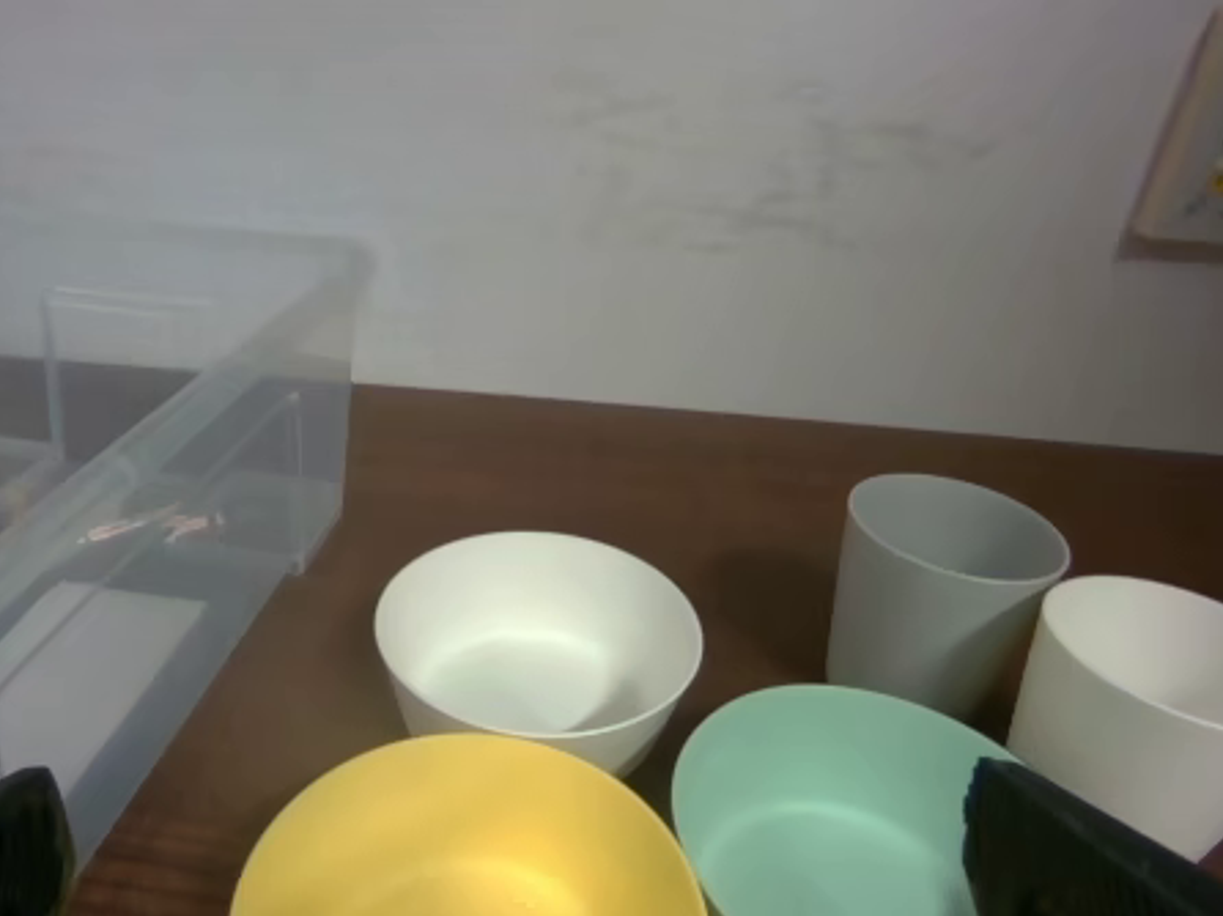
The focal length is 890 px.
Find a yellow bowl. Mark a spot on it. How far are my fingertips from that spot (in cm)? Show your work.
Where the fingertips would meet: at (494, 817), depth ~ 9.5 cm
Yellow bowl: at (464, 865), depth ~ 27.9 cm
Ahead = object depth - fingertip depth = 27.9 - 9.5 = 18.4 cm
Right of the fingertips ~ -1.0 cm
Down from the fingertips ~ 8.3 cm
Total distance = sqrt(ahead**2 + right**2 + down**2) = sqrt(18.4**2 + (-1.0)**2 + 8.3**2) = 20.2 cm
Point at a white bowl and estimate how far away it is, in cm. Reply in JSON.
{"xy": [538, 632], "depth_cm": 38.0}
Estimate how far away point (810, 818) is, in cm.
30.7
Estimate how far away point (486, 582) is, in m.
0.37
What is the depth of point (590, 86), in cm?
52.5
